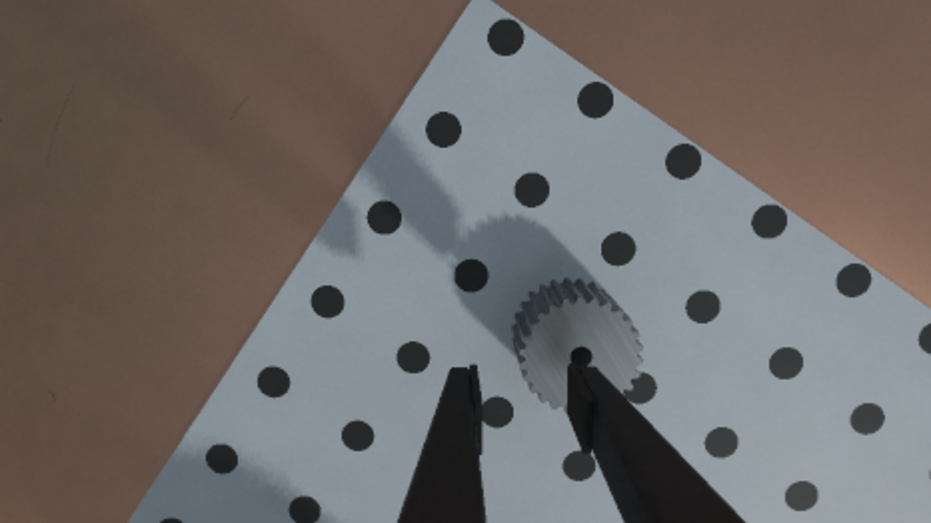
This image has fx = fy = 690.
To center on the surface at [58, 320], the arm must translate left.
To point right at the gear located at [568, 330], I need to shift 1.3 centimeters right and 0.9 centimeters up.
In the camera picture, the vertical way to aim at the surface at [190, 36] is up.
